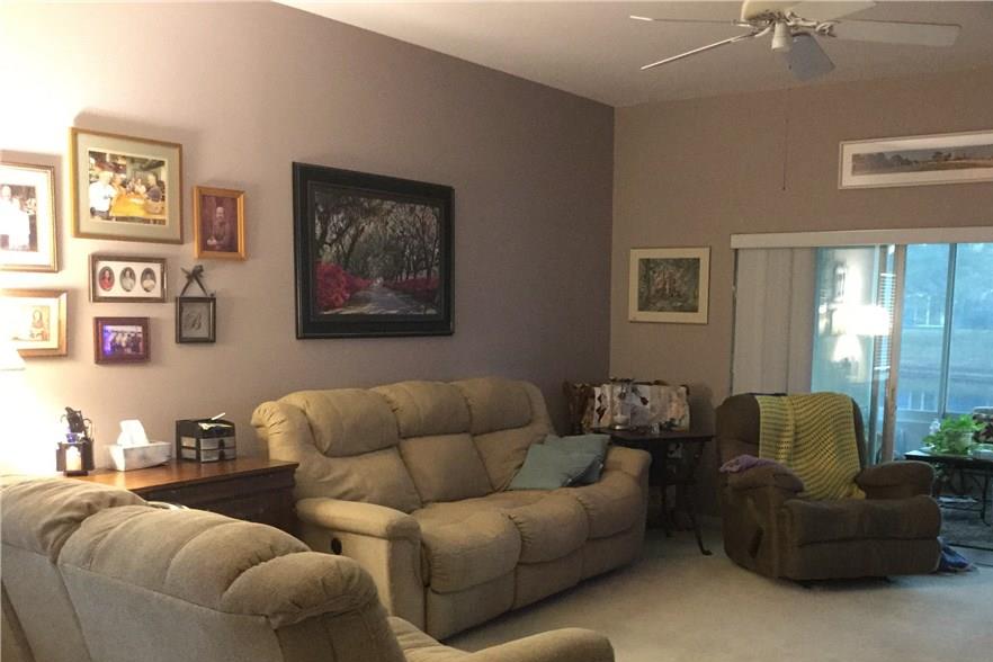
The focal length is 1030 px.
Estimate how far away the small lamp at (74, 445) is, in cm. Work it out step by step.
Endpoints: (69, 406), (69, 476)
Physical span ≈ 28.0 cm
Span in the image = 476 − 406 = 70 px
Depth = focal length × physical span / span in the image = 1030 × 28.0 / 70 = 412.0 cm
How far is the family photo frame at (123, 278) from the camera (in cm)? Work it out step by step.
Endpoints: (89, 278), (167, 278)
Physical span ≈ 33.1 cm
Span in the image = 167 − 89 = 78 px
Depth = focal length × physical span / span in the image = 1030 × 33.1 / 78 = 437.1 cm
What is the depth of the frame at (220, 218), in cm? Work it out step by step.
Endpoints: (220, 187), (220, 259)
Physical span ≈ 32.9 cm
Span in the image = 259 − 187 = 72 px
Depth = focal length × physical span / span in the image = 1030 × 32.9 / 72 = 470.7 cm
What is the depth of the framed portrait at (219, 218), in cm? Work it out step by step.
Endpoints: (219, 187), (219, 259)
Physical span ≈ 32.9 cm
Span in the image = 259 − 187 = 72 px
Depth = focal length × physical span / span in the image = 1030 × 32.9 / 72 = 470.7 cm
